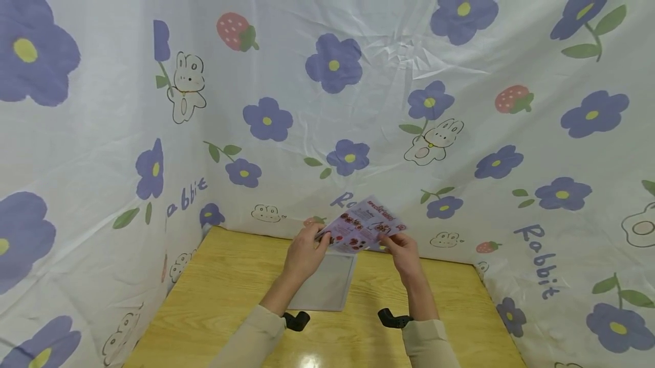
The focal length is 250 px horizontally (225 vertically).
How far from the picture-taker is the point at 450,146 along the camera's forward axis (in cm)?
65.8

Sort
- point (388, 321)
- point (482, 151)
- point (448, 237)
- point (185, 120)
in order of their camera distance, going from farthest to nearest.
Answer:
point (448, 237) > point (482, 151) > point (185, 120) > point (388, 321)

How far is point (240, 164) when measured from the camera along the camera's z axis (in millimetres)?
692

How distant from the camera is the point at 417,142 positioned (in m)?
0.638

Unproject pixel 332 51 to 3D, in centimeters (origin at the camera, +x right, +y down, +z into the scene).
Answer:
(-0.7, -29.5, 50.4)

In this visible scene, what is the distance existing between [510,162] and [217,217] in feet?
2.980

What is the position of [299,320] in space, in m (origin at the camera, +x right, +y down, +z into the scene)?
(-0.070, 0.292, 0.484)

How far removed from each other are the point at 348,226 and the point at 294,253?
0.142m

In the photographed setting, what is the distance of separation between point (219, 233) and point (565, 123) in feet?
3.446

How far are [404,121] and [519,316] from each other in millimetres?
711

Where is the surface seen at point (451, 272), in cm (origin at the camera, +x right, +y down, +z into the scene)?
(43.1, 36.4, 93.1)

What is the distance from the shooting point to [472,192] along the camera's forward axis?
74.2 cm

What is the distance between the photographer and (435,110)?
0.562 m

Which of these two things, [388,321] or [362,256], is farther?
[362,256]

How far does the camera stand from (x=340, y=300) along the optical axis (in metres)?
0.700

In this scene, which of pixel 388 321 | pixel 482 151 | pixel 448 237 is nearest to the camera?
pixel 388 321

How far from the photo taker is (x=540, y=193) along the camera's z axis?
2.354 feet

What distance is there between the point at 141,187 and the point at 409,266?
527 mm

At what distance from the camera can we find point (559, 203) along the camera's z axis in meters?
0.706

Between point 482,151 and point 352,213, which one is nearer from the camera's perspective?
point 352,213

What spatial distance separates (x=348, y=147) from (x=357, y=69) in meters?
0.198

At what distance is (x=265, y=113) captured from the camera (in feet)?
1.940

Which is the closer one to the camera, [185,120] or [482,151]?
[185,120]
